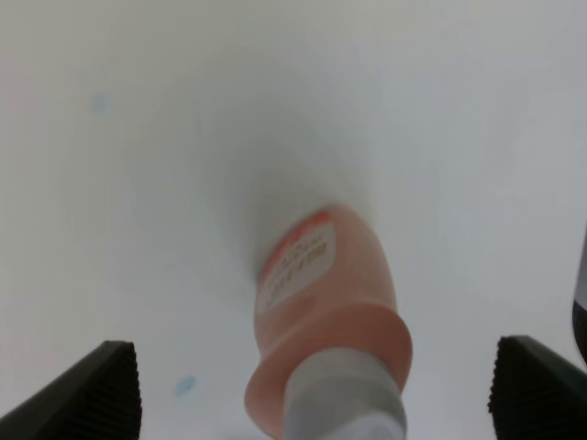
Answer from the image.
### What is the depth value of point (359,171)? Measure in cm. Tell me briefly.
Point (359,171) is at a depth of 20.9 cm.

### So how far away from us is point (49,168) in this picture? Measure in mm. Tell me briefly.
From the viewpoint of this photo, point (49,168) is 211 mm away.

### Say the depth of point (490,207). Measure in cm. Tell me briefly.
Point (490,207) appears at a camera distance of 21.2 cm.

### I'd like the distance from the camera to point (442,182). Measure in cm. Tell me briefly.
Measured from the camera, point (442,182) is 20.9 cm away.

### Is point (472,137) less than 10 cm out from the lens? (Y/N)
N

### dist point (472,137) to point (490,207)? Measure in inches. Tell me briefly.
distance from point (472,137) to point (490,207) is roughly 1.1 in

